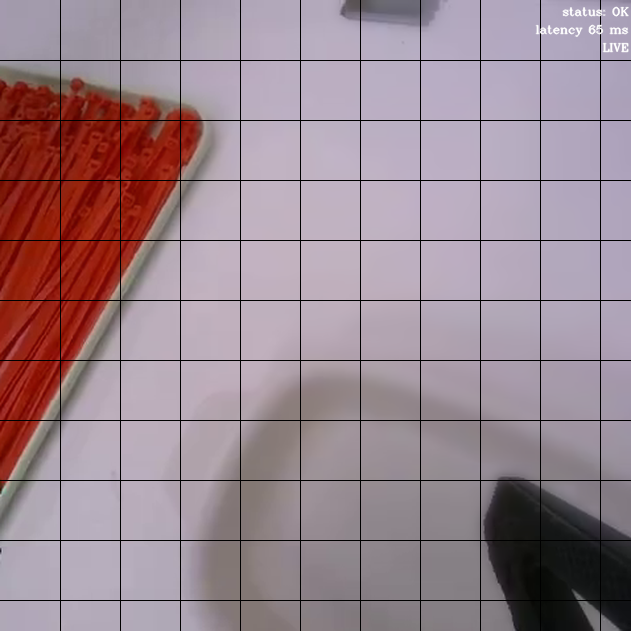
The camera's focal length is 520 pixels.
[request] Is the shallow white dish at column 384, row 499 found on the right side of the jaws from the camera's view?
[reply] Yes.
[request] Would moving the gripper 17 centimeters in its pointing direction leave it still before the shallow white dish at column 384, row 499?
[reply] No.
